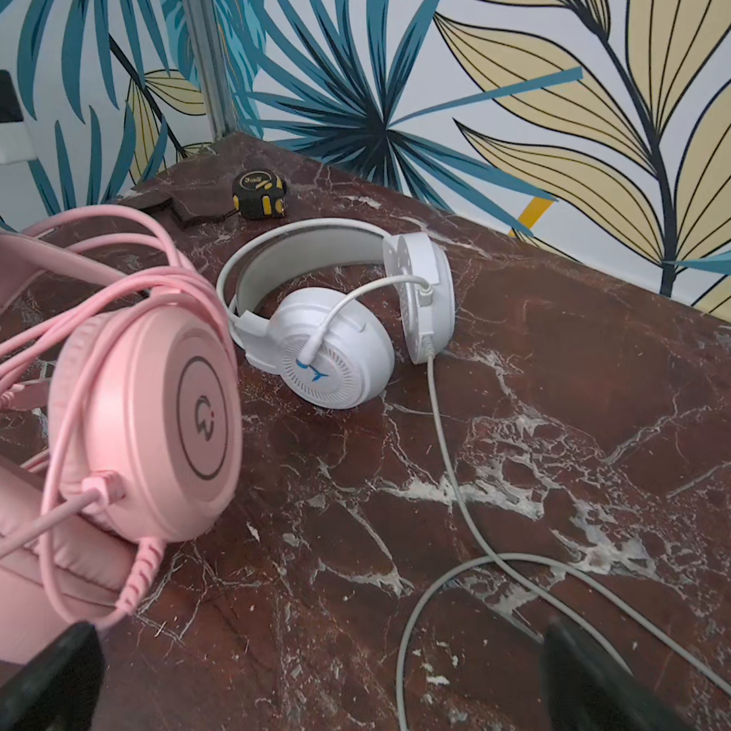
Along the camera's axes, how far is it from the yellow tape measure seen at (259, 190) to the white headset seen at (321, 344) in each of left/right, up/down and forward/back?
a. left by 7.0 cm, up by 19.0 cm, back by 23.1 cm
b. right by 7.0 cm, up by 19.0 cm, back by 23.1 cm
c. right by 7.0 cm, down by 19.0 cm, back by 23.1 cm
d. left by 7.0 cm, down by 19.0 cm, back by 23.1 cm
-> c.
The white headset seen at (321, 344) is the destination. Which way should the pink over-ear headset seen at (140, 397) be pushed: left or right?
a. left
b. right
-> b.
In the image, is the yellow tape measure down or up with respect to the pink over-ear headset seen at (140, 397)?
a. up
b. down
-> a.
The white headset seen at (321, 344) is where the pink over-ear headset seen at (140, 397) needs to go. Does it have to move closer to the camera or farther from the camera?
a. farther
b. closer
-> a.
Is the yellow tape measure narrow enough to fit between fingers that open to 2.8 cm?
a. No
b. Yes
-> a.
